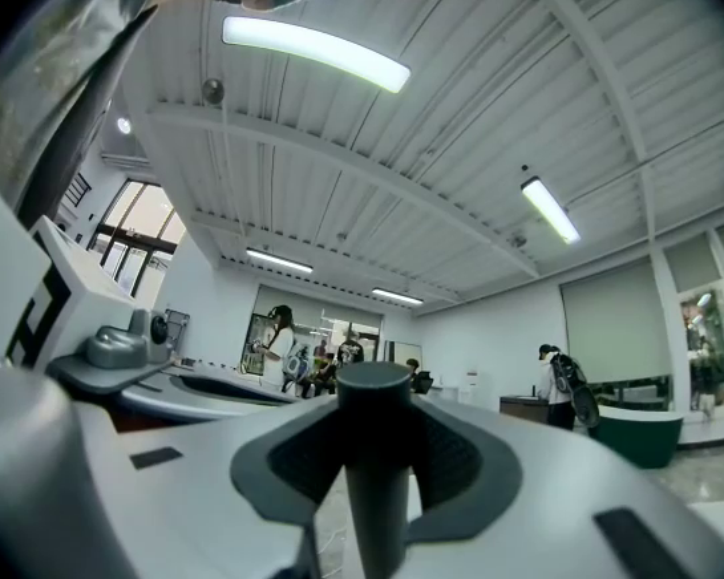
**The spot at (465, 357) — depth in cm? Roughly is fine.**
390 cm

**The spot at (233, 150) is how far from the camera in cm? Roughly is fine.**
178 cm

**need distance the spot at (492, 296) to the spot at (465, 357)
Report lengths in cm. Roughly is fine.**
145 cm

